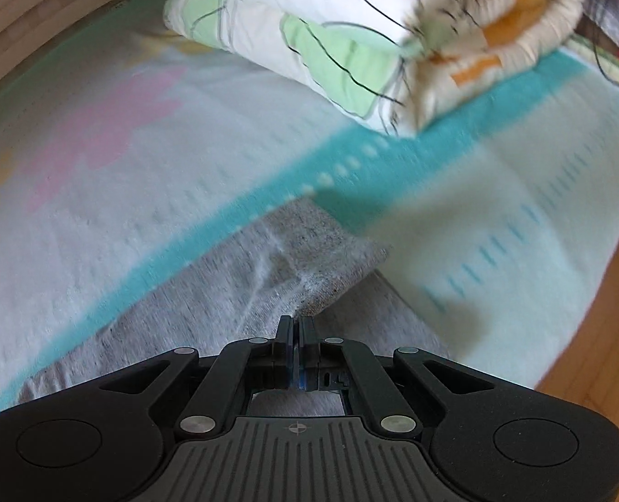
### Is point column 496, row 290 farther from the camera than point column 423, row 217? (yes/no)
no

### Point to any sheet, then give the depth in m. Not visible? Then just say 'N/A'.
column 95, row 180, 0.34 m

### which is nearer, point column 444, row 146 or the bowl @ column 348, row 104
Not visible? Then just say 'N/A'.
N/A

